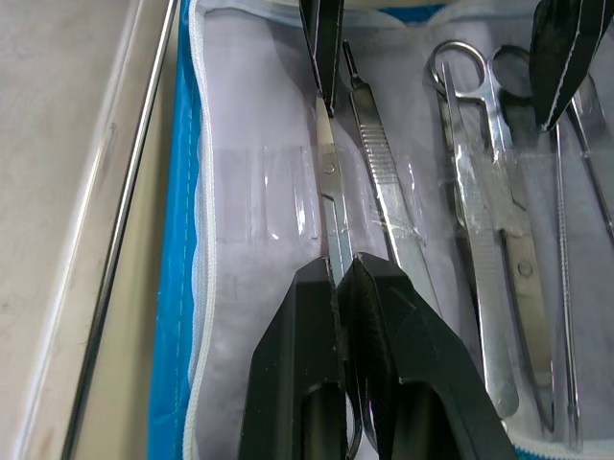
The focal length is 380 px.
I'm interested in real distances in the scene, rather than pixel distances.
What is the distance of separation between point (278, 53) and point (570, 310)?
12.6cm

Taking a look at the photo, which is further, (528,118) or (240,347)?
(528,118)

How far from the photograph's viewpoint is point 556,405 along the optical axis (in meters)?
0.10

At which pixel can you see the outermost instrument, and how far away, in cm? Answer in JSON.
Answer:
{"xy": [332, 196], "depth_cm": 11.7}

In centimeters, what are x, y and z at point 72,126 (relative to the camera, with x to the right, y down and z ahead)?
(-8.4, -3.7, 13.5)

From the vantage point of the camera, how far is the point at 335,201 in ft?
0.38

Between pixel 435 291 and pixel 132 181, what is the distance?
0.331 feet

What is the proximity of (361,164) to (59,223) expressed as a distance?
102mm

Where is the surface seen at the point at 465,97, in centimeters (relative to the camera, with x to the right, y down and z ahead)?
(5.5, -4.6, 13.1)

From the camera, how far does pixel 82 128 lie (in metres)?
0.13

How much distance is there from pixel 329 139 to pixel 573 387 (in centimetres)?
10.1

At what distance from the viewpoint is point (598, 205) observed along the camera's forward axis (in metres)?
0.12

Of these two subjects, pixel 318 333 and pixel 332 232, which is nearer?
pixel 318 333

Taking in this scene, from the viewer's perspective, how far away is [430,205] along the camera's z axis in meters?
0.12

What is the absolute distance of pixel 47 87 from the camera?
0.464ft

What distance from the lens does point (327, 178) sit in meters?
0.12

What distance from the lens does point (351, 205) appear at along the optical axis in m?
0.12

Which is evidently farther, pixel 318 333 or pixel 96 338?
pixel 96 338
